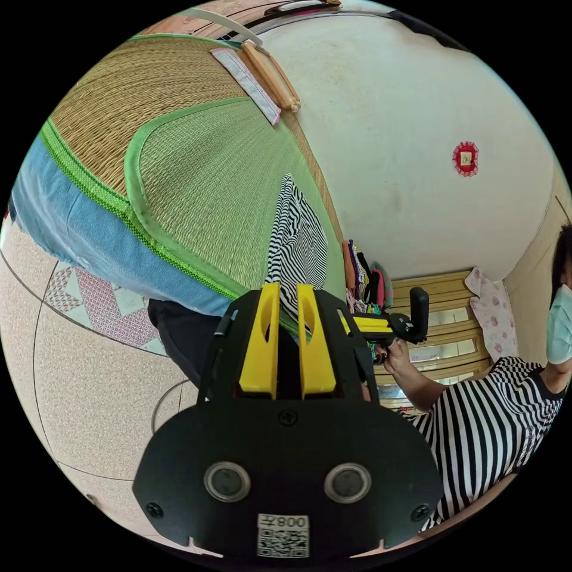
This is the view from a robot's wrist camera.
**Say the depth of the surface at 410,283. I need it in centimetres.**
208.7 cm

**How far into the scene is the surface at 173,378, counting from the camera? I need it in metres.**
0.718 m

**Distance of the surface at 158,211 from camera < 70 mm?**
no

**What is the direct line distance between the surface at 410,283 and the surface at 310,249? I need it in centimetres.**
227.0 cm

